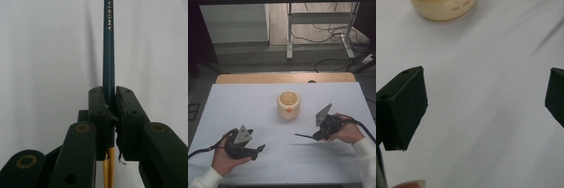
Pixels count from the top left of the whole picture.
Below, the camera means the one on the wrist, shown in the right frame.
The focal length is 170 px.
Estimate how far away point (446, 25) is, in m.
0.248
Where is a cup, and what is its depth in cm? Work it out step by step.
Location: (444, 7)
Edge pixels: (415, 10), (468, 10)
Size in pixels = 468 - 415 = 53 px
Real size: about 7.6 cm
Distance = focal length * real size / size in pixels = 170 * 7.6 / 53 = 24.4 cm
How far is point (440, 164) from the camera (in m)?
0.160
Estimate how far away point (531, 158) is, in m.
0.157
